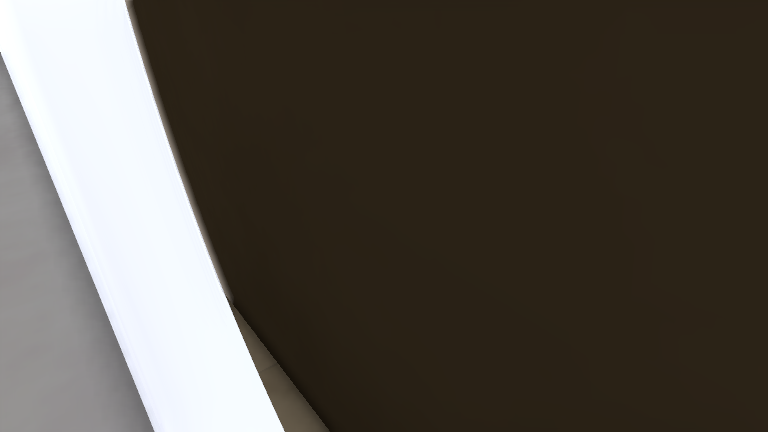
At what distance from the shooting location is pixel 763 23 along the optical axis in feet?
0.414

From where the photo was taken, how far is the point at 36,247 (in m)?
0.894

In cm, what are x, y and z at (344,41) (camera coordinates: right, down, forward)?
(-2.1, -9.5, 28.0)

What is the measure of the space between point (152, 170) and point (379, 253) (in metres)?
0.304

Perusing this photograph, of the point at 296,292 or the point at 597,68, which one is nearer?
the point at 597,68

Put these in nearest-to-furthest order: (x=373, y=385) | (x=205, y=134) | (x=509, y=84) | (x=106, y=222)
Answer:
1. (x=106, y=222)
2. (x=509, y=84)
3. (x=373, y=385)
4. (x=205, y=134)

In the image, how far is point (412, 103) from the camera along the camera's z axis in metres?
0.249

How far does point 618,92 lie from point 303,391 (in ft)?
1.658

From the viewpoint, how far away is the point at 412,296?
1.016ft

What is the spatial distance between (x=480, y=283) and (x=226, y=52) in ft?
1.001

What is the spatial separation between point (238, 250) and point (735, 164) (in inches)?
21.39

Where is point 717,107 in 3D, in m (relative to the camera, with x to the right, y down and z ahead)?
(0.091, -0.030, 0.141)

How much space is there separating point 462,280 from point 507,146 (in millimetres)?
83

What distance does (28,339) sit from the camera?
690 millimetres

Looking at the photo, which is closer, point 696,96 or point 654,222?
point 696,96

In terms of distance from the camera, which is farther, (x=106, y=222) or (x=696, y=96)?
(x=696, y=96)

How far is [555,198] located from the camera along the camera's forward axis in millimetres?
196

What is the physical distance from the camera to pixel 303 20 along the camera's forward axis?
1.014ft

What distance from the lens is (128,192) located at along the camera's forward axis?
0.109 feet

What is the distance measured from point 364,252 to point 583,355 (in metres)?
0.165

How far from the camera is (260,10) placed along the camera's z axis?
352 millimetres

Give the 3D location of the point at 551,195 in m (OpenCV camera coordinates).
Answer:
(0.064, -0.008, 0.198)

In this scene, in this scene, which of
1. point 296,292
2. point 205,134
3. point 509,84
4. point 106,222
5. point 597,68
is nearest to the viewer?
point 106,222
